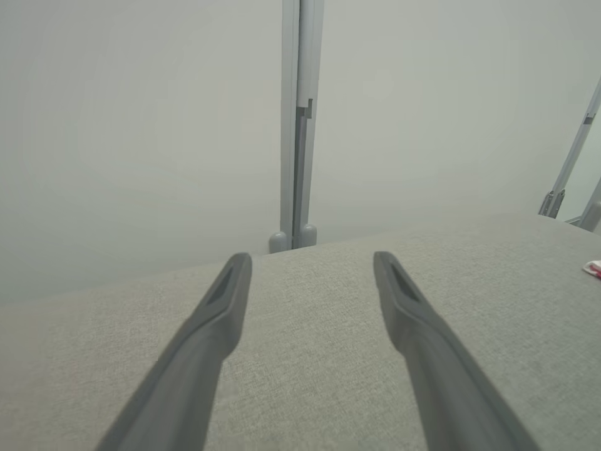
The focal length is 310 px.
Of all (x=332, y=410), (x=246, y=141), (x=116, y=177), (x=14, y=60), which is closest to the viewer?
(x=332, y=410)

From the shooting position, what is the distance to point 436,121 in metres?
0.708

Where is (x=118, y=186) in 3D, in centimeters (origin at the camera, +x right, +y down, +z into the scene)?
(-28.7, -6.0, 50.0)

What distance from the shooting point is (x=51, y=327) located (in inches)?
9.58

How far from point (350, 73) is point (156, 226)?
1.486ft

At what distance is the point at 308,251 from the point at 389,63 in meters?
0.450

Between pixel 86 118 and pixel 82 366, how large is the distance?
1.235 feet

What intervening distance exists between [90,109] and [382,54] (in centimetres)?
50.1

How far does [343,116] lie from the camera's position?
24.28 inches

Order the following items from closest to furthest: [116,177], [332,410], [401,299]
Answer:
[401,299] < [332,410] < [116,177]

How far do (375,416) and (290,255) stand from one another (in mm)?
210

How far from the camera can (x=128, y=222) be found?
52.7 centimetres

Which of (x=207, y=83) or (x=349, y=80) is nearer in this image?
(x=207, y=83)

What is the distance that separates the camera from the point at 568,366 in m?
0.205

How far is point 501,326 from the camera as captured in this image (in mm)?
242

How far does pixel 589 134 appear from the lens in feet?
3.076

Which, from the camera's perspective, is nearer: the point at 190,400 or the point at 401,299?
the point at 190,400

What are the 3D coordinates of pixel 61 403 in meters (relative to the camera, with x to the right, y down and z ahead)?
(-0.143, 0.106, 0.180)

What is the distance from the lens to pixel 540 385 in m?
0.191

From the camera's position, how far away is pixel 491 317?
251 millimetres

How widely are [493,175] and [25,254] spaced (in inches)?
42.65

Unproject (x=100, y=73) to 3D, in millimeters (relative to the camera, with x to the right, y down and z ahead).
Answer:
(-271, -206, 431)

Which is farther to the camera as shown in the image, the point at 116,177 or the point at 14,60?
the point at 116,177
